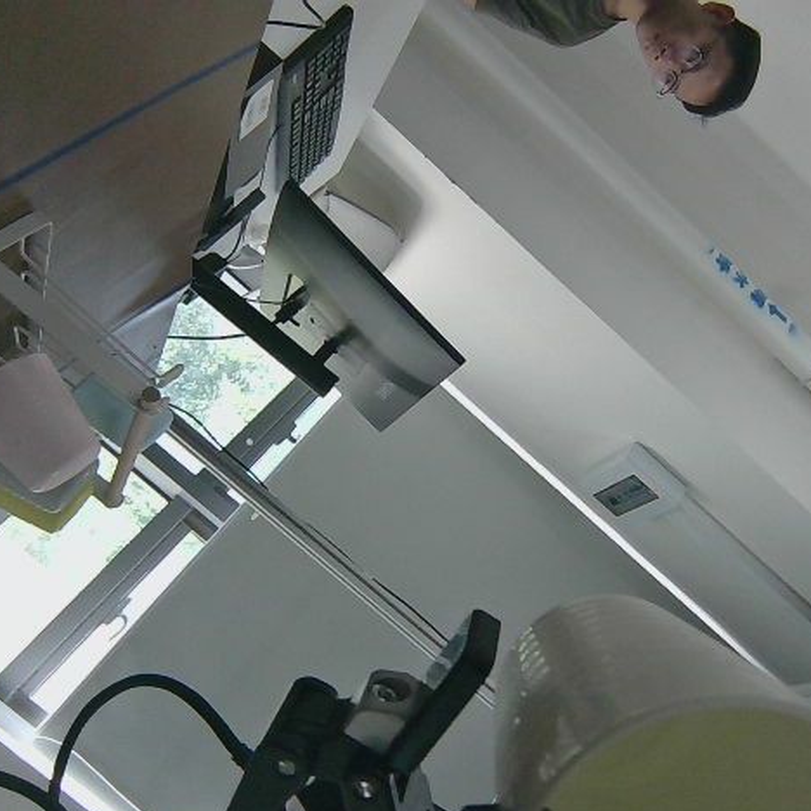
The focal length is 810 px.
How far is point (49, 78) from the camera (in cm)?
52.0
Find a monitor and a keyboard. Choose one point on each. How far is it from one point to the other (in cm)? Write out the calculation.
Monitor: at (342, 328), depth ≈ 117.6 cm
Keyboard: at (312, 85), depth ≈ 119.4 cm
Gap in the image plane ≈ 36.5 cm
Depth gap = 119.4 − 117.6 = 1.8 cm
Total distance = √(gap in the image plane² + depth gap²) = √(36.5² + 1.8²) = 36.5 cm
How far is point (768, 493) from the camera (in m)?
2.510
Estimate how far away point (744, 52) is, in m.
1.595
